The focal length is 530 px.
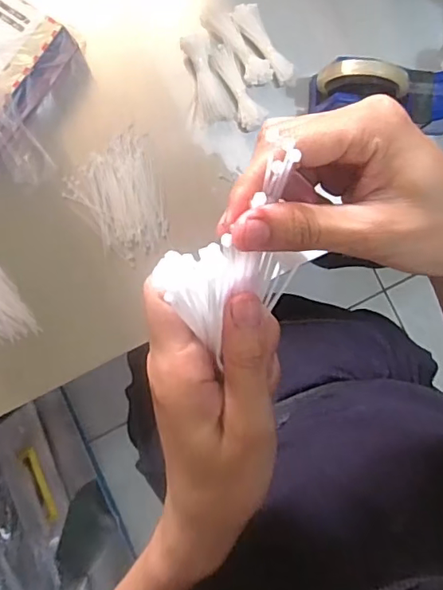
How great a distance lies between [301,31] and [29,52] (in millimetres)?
832

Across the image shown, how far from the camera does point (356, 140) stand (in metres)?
0.19

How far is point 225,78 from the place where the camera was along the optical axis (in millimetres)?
566

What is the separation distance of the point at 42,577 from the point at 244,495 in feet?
3.04

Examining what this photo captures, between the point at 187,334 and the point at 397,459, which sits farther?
the point at 397,459

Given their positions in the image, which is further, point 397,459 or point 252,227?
point 397,459

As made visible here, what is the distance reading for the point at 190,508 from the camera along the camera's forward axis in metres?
0.24

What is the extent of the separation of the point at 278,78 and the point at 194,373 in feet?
1.48

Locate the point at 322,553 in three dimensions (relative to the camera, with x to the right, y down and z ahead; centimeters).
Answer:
(4.8, 11.4, 27.7)

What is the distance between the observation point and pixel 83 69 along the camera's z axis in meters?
0.61

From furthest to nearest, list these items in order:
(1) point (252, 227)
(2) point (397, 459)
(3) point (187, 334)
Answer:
(2) point (397, 459) → (3) point (187, 334) → (1) point (252, 227)

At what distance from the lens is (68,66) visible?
1.952 feet

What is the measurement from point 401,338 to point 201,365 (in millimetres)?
328

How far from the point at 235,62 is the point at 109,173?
0.19 metres

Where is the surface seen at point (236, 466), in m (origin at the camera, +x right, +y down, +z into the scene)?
(0.007, 0.063, 0.228)

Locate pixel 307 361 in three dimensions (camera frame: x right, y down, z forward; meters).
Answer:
(0.078, 0.051, 0.494)

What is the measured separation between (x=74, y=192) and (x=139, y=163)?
0.258 feet

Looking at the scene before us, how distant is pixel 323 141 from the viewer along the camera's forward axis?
0.19 meters

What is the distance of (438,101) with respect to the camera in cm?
52.9

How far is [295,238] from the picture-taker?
19.4 centimetres

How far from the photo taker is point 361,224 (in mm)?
194

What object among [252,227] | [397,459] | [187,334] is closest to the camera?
[252,227]

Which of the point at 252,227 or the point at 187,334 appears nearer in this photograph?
the point at 252,227
